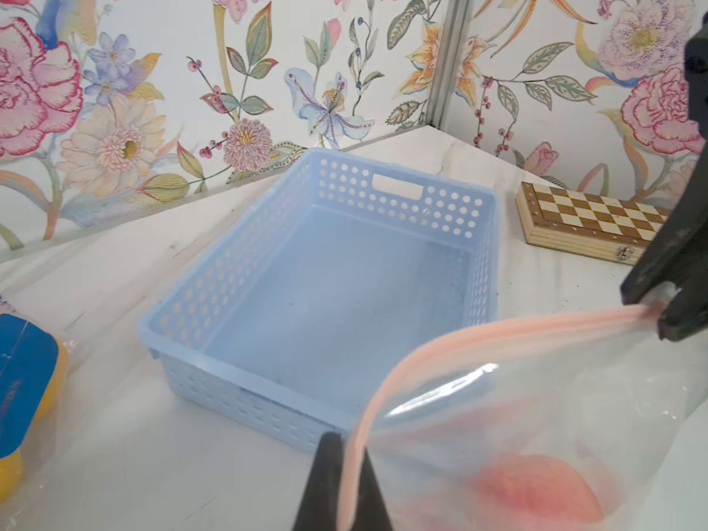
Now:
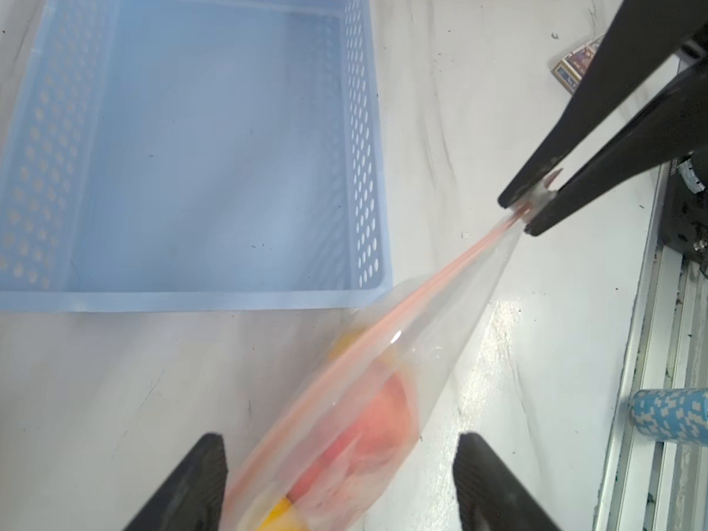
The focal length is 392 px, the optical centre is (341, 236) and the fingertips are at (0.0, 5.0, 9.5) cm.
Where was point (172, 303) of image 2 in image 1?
[274, 390]
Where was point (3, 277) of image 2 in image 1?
[163, 327]
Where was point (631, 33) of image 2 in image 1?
out of view
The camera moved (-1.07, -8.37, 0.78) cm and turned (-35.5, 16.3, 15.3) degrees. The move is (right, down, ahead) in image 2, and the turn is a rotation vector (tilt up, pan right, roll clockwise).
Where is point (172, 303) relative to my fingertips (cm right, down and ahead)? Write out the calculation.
In image 1: (274, 390)
Lens distortion: small
Without the rotation = (274, 390) rotated by (35.5, -16.3, -15.3) degrees = (168, 170)
Disparity in y = 170 - 303 = -133 px
Pixels from centre = 170 - 236 = -66 px
Depth = (focal length · move down - pixels from centre · move ahead) / disparity = (392 · (-8.37) - (-66) · 0.78) / (-133) = (-3281.04 - (-51.48)) / (-133) = -3229.56 / (-133) = 24.3 cm
Right of the camera ≈ -10.4 cm
Down from the camera ≈ 3.9 cm
Offset = (right, down, depth) - fingertips = (-10.4, 3.9, 24.3) - (0.0, 5.0, 9.5) = (-10.4, -1.1, 14.8) cm
Between the fingers? no
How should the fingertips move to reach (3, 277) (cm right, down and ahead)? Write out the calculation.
In image 1: (163, 327)
Lens distortion: small
Without the rotation = (163, 327) rotated by (35.5, -16.3, -15.3) degrees = (2, 143)
Disparity in y = 143 - 277 = -134 px
Pixels from centre = 143 - 236 = -93 px
Depth = (focal length · move down - pixels from centre · move ahead) / disparity = (392 · (-8.37) - (-93) · 0.78) / (-134) = (-3281.04 - (-72.54)) / (-134) = -3208.5 / (-134) = 23.9 cm
Right of the camera = (x - centre x) · depth / focal length = (3 - 341) · 23.9 / 392 = -20.6 cm
Down from the camera = (y - centre y) · depth / focal length = (277 - 236) · 23.9 / 392 = 2.5 cm
Offset = (right, down, depth) - fingertips = (-20.6, 2.5, 23.9) - (0.0, 5.0, 9.5) = (-20.6, -2.5, 14.4) cm
Between the fingers? no
